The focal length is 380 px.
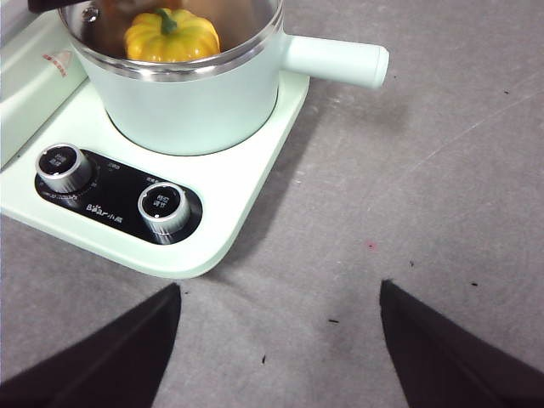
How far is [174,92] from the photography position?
25.4cm

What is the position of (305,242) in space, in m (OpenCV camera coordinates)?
(0.024, 0.036, 0.343)

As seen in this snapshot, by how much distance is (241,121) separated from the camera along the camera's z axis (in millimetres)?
305

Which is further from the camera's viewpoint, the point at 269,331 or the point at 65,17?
the point at 269,331

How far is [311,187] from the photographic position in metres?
0.372

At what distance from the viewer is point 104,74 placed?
25.5 centimetres

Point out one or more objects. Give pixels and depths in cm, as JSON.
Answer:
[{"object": "pumpkin", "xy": [172, 36], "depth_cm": 31.1}, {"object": "steamer", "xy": [196, 102], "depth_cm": 26.5}]

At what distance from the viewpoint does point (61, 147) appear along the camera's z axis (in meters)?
0.287

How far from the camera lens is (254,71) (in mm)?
271

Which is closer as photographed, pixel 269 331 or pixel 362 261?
pixel 269 331

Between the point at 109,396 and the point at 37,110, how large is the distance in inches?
11.91

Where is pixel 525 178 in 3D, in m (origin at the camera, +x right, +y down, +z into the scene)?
(0.248, -0.025, 0.387)

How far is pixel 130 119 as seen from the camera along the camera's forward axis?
0.292m

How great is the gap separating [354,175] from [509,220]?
0.489 ft

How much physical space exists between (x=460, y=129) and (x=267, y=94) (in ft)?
0.758

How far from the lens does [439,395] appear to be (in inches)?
3.35

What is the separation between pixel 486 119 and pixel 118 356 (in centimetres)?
44.8

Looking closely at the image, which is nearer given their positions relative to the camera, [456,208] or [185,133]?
[185,133]
